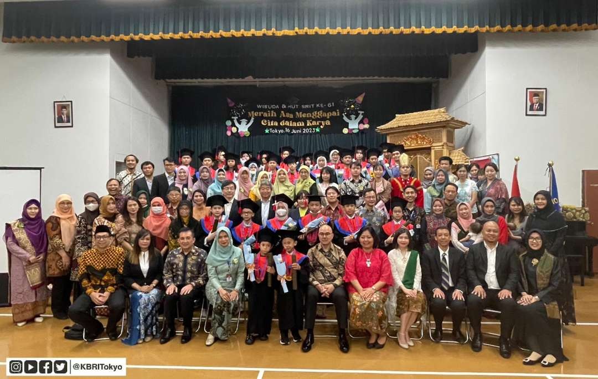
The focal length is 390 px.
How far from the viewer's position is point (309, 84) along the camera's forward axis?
10555 mm

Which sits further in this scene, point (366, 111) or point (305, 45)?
point (366, 111)

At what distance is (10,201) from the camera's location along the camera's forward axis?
5.09m

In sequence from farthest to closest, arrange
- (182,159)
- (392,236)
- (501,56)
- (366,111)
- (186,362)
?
(366,111), (501,56), (182,159), (392,236), (186,362)

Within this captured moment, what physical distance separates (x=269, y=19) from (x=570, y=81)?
5515 millimetres

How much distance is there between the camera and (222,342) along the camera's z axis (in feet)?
12.7

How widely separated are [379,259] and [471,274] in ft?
3.04

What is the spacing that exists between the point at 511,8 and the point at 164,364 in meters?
7.49

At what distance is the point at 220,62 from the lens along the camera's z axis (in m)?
9.29

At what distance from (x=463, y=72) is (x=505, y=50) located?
1.23 meters

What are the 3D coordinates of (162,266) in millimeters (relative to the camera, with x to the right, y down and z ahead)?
(-1438, 808, 4141)

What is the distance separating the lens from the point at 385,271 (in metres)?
3.84

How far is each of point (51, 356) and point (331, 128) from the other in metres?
8.35

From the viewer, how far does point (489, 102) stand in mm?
7195

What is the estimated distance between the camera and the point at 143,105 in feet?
29.7

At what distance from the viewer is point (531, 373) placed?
321cm

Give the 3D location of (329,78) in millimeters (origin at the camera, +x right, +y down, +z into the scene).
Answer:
(784, -2869, 10211)

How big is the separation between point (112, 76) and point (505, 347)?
25.4 feet

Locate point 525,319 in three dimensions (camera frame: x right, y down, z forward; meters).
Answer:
(2.05, 1.18, 3.56)

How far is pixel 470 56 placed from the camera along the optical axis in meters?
8.00

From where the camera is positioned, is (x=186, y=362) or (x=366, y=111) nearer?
(x=186, y=362)

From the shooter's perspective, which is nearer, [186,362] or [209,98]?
[186,362]

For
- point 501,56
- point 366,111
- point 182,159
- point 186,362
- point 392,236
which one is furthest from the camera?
point 366,111
